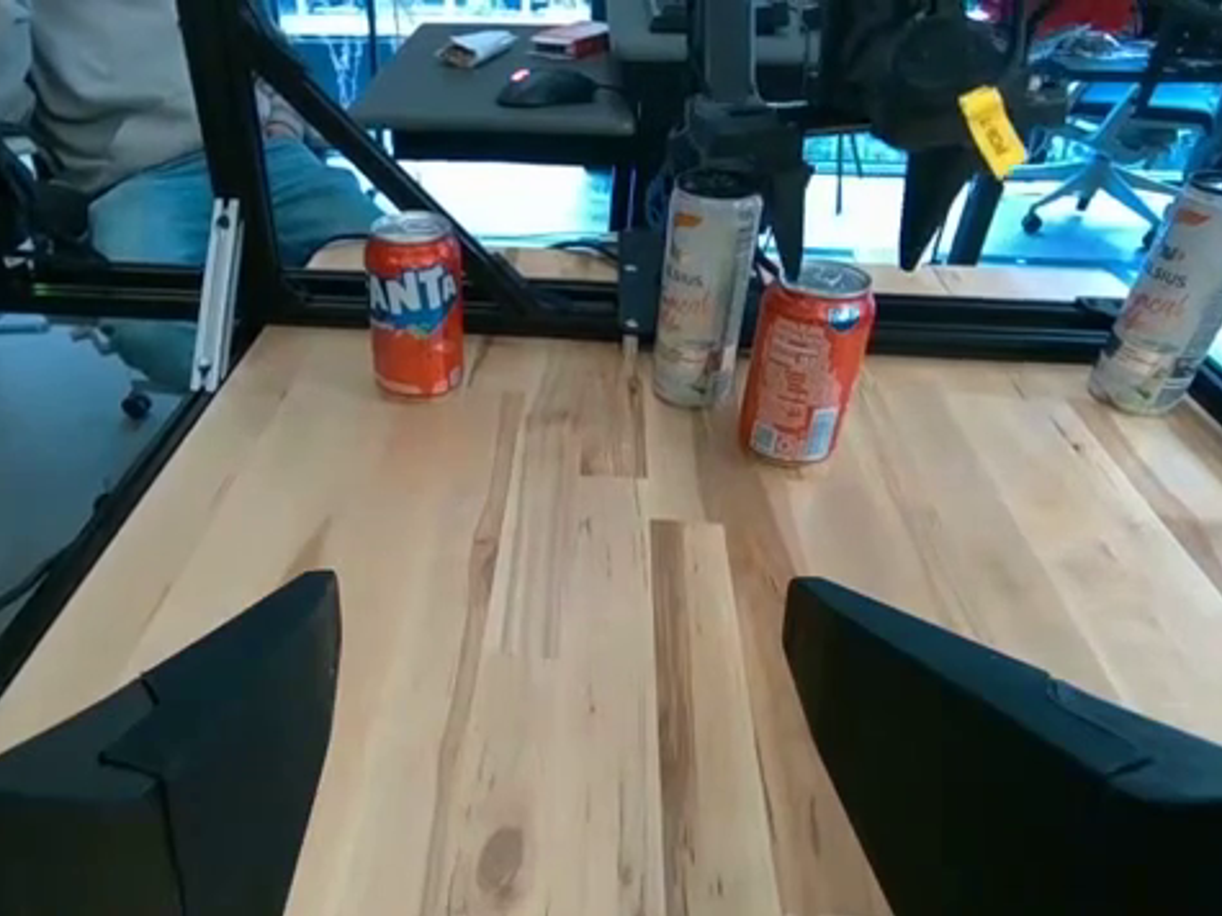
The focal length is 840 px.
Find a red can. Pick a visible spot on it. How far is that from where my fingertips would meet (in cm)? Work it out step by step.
Where the fingertips would meet: at (586, 605), depth ≈ 10.9 cm
Red can: at (412, 256), depth ≈ 54.4 cm
Forward = object depth − fingertip depth = 54.4 − 10.9 = 43.5 cm
Right of the fingertips ≈ -7.1 cm
Down from the fingertips ≈ -15.3 cm
Straight-line distance = √(forward² + right² + down²) = √(43.5² + (-7.1)² + (-15.3)²) = 46.7 cm
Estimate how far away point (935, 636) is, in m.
0.085
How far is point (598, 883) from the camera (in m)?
0.330
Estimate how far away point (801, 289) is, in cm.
48.4
